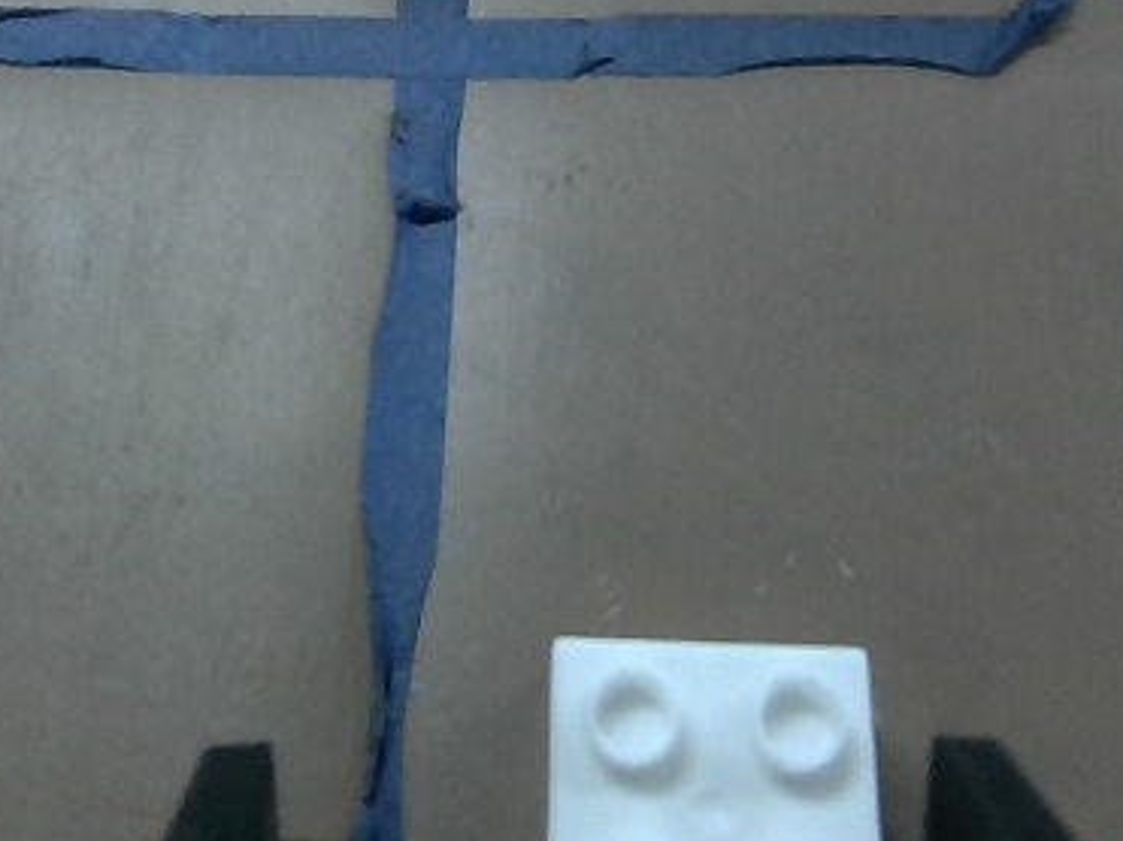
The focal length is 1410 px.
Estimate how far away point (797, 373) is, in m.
0.175
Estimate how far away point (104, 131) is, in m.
0.196
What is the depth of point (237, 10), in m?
0.203
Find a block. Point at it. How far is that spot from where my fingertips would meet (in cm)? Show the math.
Where the fingertips would meet: pixel (597, 803), depth ≈ 16.0 cm
Block: pixel (712, 766), depth ≈ 13.9 cm
Ahead = object depth - fingertip depth = 13.9 - 16.0 = -2.1 cm
Right of the fingertips ≈ 1.0 cm
Down from the fingertips ≈ -1.1 cm
Distance = √(ahead² + right² + down²) = √((-2.1)² + 1.0² + (-1.1)²) = 2.6 cm
